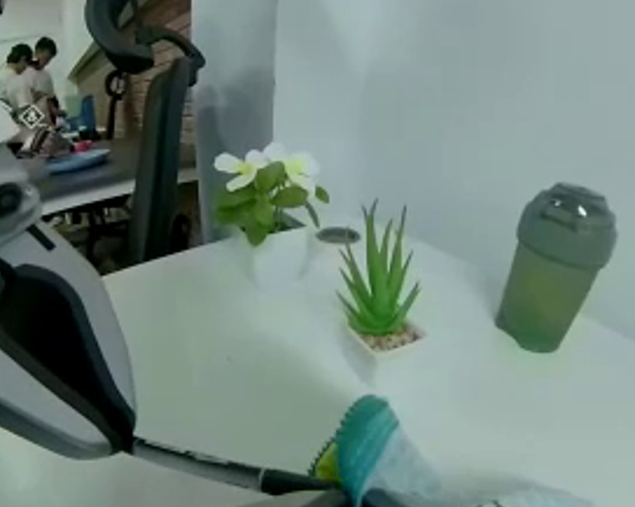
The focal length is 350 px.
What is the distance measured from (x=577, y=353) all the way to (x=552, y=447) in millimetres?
143

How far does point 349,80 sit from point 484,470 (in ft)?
2.169

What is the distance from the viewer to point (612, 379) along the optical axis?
0.255m

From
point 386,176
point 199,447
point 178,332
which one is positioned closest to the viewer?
point 199,447

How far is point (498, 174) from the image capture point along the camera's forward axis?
50.1 centimetres

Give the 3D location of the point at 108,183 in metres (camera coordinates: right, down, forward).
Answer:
(-0.664, -0.237, 1.075)

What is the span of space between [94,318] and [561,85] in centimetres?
55.7

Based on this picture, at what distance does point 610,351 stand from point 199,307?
0.445 m

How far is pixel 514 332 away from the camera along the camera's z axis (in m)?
0.309

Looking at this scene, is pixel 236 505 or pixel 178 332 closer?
pixel 236 505

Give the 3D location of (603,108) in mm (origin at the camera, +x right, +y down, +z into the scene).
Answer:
(353, -202, 360)

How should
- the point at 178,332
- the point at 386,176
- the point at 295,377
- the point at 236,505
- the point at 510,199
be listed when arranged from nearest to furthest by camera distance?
the point at 236,505 → the point at 295,377 → the point at 178,332 → the point at 510,199 → the point at 386,176

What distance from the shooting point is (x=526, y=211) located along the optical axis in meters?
0.287

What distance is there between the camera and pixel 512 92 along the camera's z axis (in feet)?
1.489

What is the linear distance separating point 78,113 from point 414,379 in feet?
13.284

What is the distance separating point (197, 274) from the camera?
0.424m

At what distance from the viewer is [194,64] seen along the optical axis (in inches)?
25.41

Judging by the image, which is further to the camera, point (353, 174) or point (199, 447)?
point (353, 174)

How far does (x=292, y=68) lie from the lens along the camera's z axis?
1.912 feet

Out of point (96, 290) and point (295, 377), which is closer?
point (96, 290)

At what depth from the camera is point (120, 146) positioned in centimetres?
159.5

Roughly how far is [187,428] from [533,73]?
57.5cm

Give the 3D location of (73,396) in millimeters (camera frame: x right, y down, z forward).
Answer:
(-111, 58, 135)
